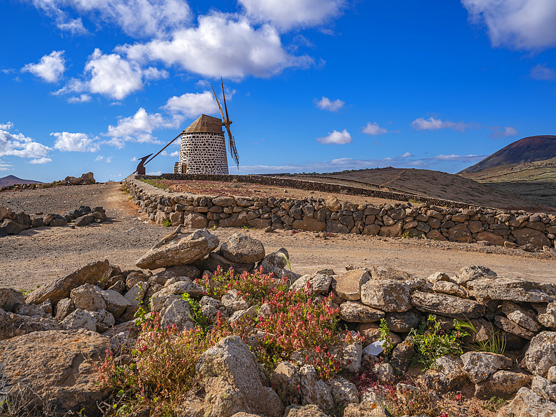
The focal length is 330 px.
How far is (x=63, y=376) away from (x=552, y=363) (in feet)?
16.1

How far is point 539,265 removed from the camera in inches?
364

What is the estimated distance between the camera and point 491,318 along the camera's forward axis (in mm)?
4085

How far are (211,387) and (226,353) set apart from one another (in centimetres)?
30

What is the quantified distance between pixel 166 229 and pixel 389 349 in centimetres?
995

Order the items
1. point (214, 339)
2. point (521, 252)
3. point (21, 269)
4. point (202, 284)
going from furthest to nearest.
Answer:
1. point (521, 252)
2. point (21, 269)
3. point (202, 284)
4. point (214, 339)

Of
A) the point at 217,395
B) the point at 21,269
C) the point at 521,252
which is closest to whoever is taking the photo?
the point at 217,395

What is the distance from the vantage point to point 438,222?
12.0 m

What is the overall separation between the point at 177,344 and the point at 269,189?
1977 cm

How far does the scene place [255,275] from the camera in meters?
5.16

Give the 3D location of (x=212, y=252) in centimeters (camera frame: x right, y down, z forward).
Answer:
(-125, 84, 630)

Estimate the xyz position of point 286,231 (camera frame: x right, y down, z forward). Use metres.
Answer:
(0.30, 0.85, 12.34)

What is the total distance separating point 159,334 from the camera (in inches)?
139

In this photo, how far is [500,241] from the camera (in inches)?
465

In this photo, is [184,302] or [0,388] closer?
[0,388]

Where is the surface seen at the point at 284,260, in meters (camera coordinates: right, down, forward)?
(0.12, 0.97, 6.14)

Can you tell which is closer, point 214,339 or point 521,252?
point 214,339

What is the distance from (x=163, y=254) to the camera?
5.52 metres

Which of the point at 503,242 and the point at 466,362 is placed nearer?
the point at 466,362

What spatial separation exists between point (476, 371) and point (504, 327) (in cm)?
74

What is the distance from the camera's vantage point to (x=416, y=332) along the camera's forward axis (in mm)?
4129

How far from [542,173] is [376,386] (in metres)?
99.4

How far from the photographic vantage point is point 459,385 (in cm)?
363
